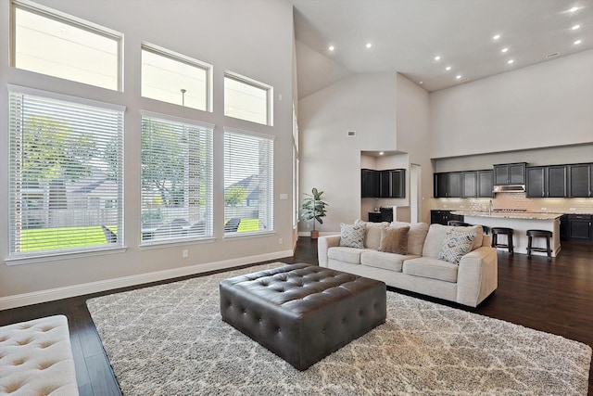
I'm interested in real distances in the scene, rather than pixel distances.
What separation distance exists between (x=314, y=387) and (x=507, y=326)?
209cm

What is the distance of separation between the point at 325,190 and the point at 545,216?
5.56 meters

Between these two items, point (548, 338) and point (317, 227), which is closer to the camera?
point (548, 338)

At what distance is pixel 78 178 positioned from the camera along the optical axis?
3697 mm

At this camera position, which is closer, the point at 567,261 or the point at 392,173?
the point at 567,261

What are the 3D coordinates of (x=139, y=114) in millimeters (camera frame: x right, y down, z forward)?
(-2292, -1217, 4172)

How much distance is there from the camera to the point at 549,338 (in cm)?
251

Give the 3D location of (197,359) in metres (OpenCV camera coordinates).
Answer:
(-0.76, 1.24, 2.20)

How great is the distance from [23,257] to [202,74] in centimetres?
362

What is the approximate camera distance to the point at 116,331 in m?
2.67

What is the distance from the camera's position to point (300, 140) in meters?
10.1

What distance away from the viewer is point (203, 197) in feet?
16.1

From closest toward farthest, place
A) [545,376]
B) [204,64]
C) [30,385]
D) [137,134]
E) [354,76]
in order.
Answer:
[30,385] < [545,376] < [137,134] < [204,64] < [354,76]

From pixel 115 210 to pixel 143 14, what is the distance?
289cm

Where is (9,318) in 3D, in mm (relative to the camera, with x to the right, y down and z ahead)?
(-3008, 1263, 2998)

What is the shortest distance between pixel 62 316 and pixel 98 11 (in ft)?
12.9

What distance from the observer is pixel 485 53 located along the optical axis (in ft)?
26.0

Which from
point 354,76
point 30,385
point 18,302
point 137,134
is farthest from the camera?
point 354,76

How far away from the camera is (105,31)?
3959 millimetres

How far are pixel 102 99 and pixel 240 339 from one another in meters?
3.60

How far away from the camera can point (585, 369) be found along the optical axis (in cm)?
204

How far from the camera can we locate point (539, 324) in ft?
9.30
